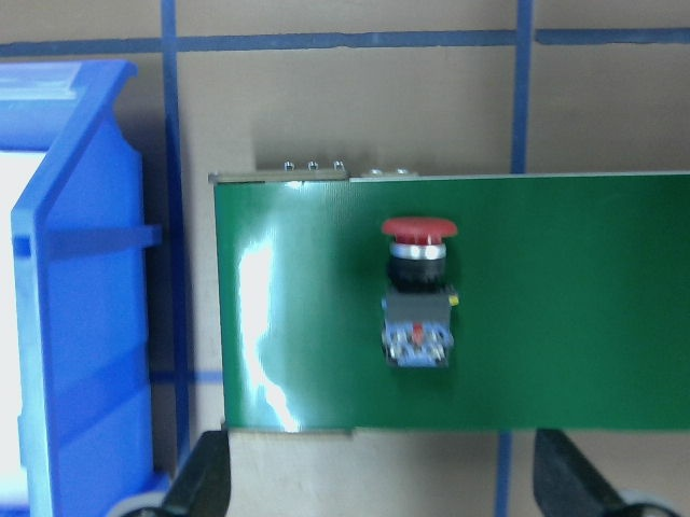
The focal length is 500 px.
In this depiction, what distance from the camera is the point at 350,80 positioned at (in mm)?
343

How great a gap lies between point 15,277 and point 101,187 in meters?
0.086

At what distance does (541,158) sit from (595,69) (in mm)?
68

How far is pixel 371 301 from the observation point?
0.945 feet

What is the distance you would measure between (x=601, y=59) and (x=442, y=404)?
25.0 cm

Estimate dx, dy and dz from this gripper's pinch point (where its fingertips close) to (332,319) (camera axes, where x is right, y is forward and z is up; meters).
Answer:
(-0.021, 0.130, 0.023)

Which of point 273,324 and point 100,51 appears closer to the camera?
point 273,324

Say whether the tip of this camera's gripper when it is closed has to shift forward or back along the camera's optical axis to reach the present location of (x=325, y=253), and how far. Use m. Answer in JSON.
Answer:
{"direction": "forward", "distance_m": 0.126}

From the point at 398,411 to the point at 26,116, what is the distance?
28.2 centimetres

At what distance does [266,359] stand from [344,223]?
0.092 m

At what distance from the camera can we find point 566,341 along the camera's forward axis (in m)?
0.285

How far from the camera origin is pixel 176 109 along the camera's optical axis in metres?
0.350

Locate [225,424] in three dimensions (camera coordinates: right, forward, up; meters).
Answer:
(-0.074, 0.303, -0.100)

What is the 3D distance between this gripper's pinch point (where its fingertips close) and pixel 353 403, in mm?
138

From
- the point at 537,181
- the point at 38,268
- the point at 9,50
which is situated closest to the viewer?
the point at 38,268

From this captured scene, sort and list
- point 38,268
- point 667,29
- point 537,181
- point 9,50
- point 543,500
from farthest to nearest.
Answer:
point 9,50 > point 667,29 > point 537,181 > point 38,268 > point 543,500

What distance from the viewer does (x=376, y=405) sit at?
0.966 ft

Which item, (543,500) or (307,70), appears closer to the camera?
(543,500)

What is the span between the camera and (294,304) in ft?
0.953

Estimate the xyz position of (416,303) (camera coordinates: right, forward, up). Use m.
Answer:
(0.037, 0.267, -0.023)

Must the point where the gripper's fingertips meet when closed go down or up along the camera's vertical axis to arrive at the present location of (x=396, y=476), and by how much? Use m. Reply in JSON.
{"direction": "down", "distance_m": 0.105}

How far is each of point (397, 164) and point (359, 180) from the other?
7.6 centimetres

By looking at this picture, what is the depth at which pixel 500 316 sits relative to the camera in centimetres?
28.5

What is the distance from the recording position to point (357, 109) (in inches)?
13.57

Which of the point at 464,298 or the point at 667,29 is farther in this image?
the point at 667,29

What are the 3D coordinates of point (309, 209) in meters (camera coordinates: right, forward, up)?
(-0.021, 0.284, 0.029)

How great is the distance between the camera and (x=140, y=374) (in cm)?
35.5
